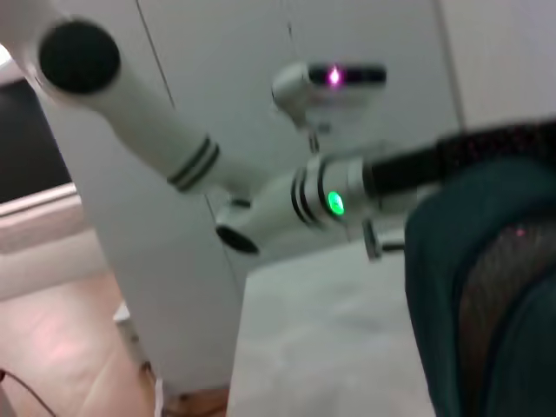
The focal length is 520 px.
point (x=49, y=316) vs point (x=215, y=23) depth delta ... 1.9 m
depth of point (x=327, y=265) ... 0.7 m
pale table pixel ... (x=321, y=348)
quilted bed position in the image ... no quilted bed in view
